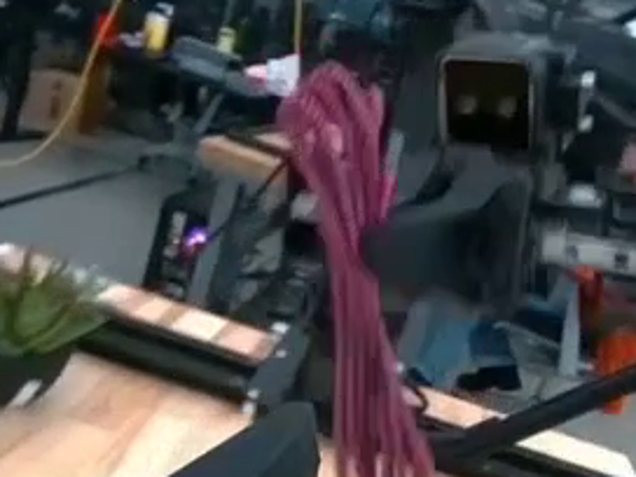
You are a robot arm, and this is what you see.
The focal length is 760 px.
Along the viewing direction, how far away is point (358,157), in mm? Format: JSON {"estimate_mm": 259}
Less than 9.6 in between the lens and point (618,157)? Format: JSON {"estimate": false}
